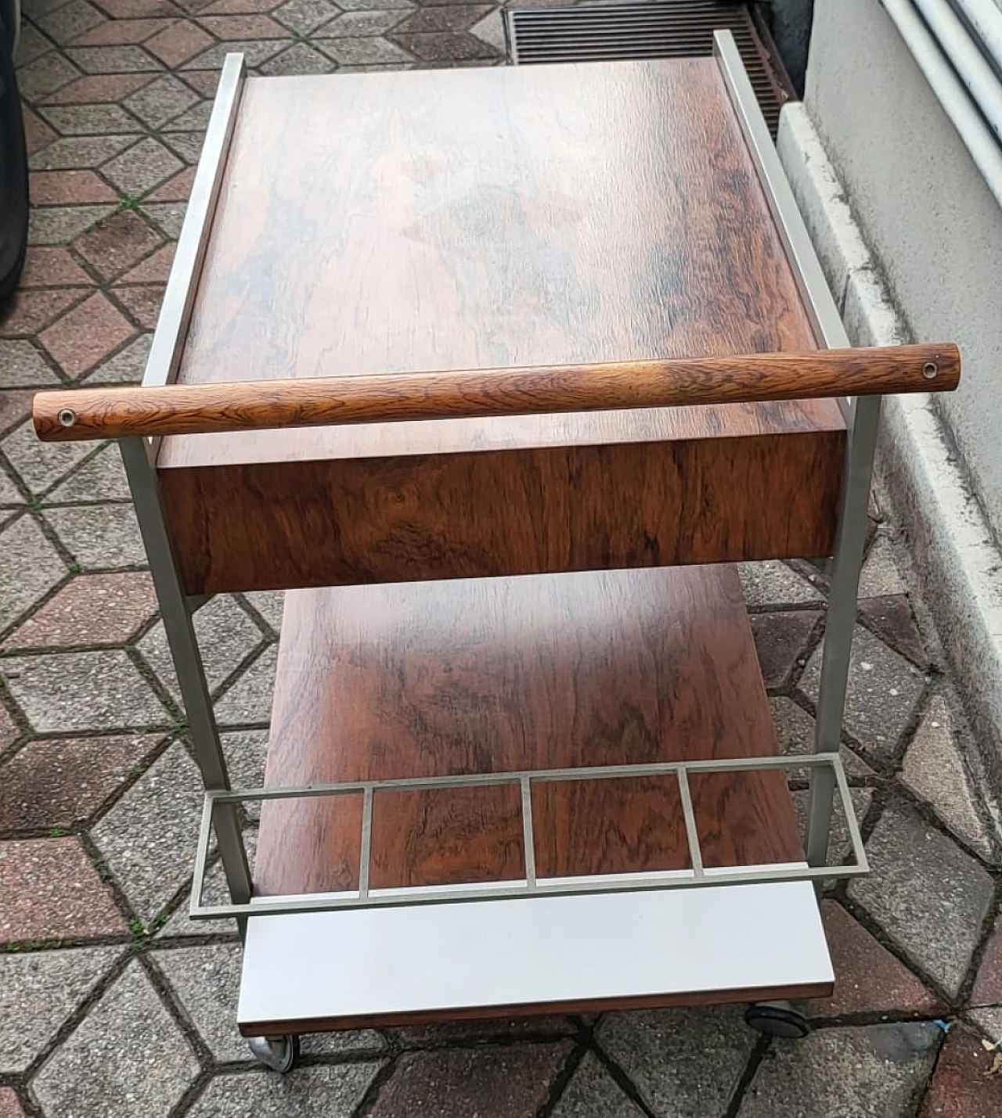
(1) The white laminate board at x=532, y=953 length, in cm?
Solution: 40.6 cm or so.
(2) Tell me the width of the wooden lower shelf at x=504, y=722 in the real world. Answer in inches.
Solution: Around 15.5 in across.
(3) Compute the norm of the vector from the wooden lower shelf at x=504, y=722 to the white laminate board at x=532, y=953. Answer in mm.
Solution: Around 215 mm, point to point.
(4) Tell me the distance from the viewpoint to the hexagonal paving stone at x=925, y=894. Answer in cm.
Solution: Estimated at 149.9 cm.
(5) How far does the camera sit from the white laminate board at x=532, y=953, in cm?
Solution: 132.7 cm, roughly.
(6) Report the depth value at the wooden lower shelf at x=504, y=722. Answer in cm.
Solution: Its depth is about 148.0 cm.
